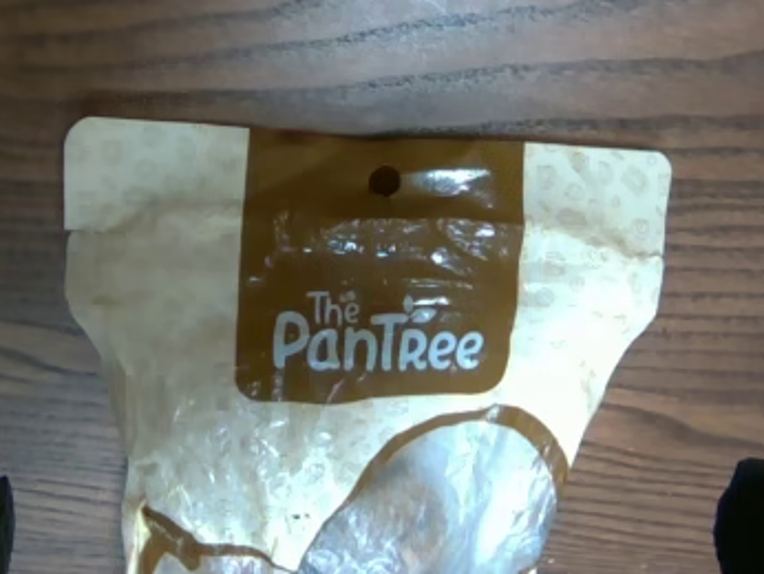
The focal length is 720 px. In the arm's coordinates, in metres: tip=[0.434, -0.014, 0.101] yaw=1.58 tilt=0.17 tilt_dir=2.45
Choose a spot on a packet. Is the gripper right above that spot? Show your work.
Packet: pixel (365, 305)
Where the gripper would land: (300, 277)
Offset right in the picture ≈ 0.016 m
Offset up in the picture ≈ -0.007 m
Picture right, in the arm's axes = (cos(yaw), sin(yaw)) = (cos(1.58), sin(1.58)) = (-0.009, 1.000)
Picture up, in the arm's axes = (-sin(yaw), cos(yaw)) = (-1.000, -0.009)
Move = offset right * picture right + offset up * picture up = 0.016 * (-0.009, 1.000) + (-0.007) * (-1.000, -0.009) = (0.007, 0.016) m
New position = tip + move = (0.434, -0.014) + (0.007, 0.016) = (0.441, 0.002) m
Distance to move = sqrt(0.007^2 + 0.016^2) = 0.017 m
Lined up (within 0.02 m)? 0.017 < 0.02, so yes
